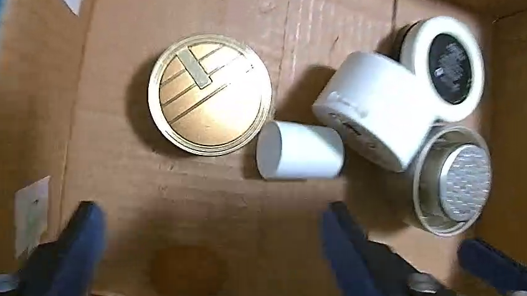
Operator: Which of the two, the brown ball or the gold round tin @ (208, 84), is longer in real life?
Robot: The gold round tin
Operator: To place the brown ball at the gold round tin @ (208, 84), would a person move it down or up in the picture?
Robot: Up
